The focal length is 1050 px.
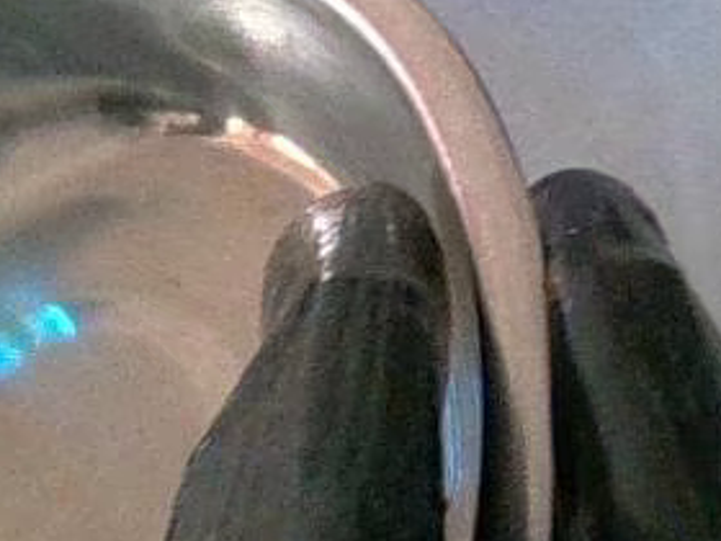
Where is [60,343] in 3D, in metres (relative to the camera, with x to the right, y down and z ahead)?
(-0.045, 0.011, 0.159)

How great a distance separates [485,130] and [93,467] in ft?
0.268

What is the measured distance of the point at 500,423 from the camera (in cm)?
7.2

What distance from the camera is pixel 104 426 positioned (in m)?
0.146

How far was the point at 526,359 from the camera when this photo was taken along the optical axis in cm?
7.4

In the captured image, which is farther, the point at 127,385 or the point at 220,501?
the point at 127,385

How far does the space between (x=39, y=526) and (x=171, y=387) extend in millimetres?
26

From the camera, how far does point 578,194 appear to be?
0.089 meters

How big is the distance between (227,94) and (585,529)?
0.306 feet

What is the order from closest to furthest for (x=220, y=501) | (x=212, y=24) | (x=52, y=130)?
(x=220, y=501), (x=212, y=24), (x=52, y=130)

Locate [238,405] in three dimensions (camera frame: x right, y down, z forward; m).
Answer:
(-0.008, 0.009, 0.069)

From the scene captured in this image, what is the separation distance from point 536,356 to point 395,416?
15mm

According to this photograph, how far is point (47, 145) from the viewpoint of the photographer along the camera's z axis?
158 mm

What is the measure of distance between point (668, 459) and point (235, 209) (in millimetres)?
92

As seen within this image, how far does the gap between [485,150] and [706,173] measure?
2.32 inches

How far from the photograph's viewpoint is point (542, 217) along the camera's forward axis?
86 millimetres

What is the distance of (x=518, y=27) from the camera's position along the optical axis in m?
0.173

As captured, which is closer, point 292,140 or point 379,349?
point 379,349

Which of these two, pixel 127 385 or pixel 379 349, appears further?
pixel 127 385

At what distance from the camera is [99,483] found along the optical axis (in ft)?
0.467

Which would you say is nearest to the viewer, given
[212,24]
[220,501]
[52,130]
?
[220,501]

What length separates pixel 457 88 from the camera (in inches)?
3.58

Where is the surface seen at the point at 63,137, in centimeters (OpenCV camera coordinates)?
(-4.5, -2.0, 15.8)
